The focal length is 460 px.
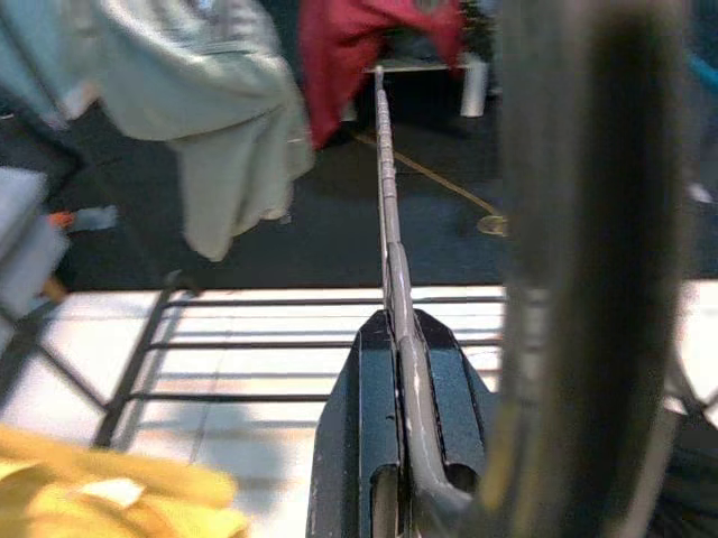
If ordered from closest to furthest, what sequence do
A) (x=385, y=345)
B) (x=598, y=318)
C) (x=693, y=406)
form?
(x=598, y=318) < (x=385, y=345) < (x=693, y=406)

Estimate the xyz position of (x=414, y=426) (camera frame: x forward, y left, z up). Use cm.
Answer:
(6.8, -0.9, -2.5)

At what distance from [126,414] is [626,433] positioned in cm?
104.0

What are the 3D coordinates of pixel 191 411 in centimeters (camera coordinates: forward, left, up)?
(91.8, 33.7, -30.3)

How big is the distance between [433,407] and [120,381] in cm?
90.2

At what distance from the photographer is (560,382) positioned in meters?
0.062

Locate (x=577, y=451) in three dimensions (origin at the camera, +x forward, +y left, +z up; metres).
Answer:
(0.061, -0.030, -0.026)

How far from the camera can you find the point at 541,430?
0.210 ft

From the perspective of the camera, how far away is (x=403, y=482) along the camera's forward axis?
65mm

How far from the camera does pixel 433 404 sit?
72 mm

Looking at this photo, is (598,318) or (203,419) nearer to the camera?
(598,318)

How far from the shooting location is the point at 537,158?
6.1cm

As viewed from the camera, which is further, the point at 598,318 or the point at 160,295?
the point at 160,295

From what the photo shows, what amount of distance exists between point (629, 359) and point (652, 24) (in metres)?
0.041

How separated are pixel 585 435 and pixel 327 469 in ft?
0.120

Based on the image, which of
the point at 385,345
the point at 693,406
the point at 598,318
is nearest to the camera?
the point at 598,318

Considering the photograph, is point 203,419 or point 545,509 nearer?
point 545,509

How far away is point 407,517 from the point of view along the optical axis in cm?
6.5

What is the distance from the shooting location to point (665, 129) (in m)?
0.055

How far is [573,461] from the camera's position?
0.062 metres

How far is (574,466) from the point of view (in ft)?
0.202

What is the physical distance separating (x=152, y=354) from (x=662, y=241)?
109.7 centimetres
